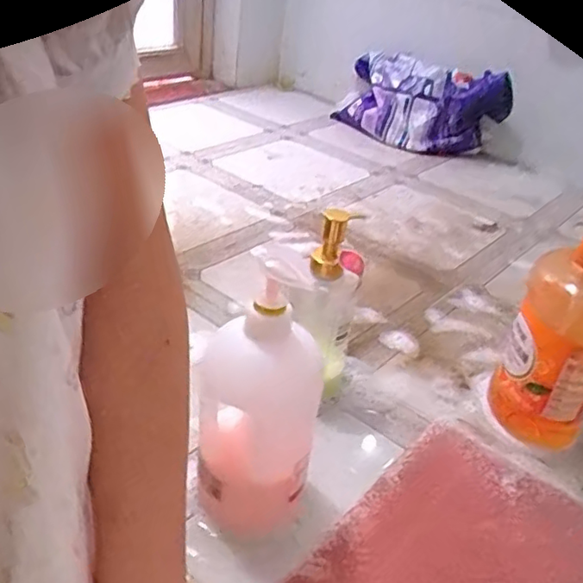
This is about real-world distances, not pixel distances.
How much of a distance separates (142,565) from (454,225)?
82.8 cm

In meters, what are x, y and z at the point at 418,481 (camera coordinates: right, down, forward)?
(0.125, 0.186, 0.598)

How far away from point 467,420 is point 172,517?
415 millimetres

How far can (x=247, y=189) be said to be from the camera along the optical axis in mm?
1090

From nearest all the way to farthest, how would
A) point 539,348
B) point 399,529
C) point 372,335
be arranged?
point 399,529, point 539,348, point 372,335

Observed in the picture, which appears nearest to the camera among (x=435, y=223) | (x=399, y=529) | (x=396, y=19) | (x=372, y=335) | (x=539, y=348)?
(x=399, y=529)

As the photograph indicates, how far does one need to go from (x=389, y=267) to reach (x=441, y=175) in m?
0.504

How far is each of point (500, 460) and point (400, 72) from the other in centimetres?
93.8

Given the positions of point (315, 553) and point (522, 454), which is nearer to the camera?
point (315, 553)

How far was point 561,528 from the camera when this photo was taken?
22.36 inches

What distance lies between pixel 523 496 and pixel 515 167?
3.087 ft

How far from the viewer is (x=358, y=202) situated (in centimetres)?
111.6

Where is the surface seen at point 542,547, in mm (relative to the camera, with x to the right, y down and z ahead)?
(223, 228, 544)

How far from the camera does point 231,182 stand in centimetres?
111.5

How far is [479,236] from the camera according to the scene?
1.101 meters

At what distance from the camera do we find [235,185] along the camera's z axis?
1105 millimetres

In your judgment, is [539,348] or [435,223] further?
[435,223]

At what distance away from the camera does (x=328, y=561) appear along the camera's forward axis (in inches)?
20.32

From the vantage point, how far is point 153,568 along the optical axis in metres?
0.352

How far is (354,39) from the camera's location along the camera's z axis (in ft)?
4.605

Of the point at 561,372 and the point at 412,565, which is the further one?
the point at 561,372

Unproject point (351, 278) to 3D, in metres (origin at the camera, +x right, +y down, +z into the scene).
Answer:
(0.061, -0.013, 0.625)

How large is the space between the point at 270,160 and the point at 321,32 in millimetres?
447
